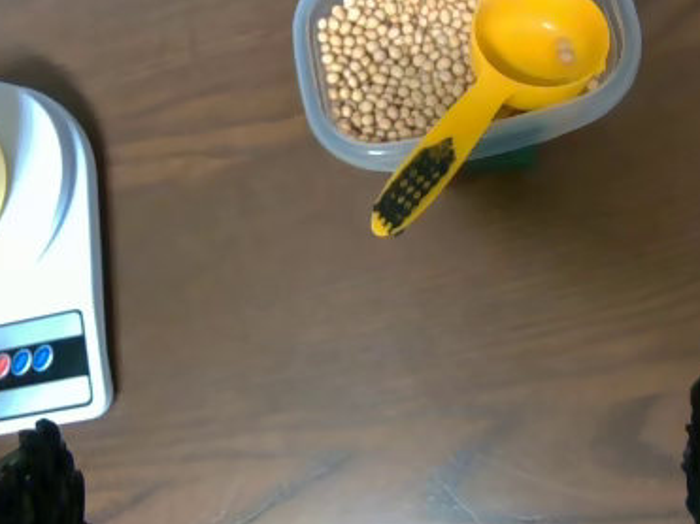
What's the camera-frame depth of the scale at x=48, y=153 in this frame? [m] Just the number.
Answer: 0.364
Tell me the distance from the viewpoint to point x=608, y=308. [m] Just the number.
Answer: 0.317
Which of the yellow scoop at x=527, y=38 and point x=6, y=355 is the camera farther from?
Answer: point x=6, y=355
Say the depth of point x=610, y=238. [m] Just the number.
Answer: 0.325
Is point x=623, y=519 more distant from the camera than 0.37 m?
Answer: Nope.
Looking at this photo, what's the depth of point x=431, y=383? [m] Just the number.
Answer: 0.328
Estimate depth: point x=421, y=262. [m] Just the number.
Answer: 0.343
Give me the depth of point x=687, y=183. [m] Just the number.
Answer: 0.322
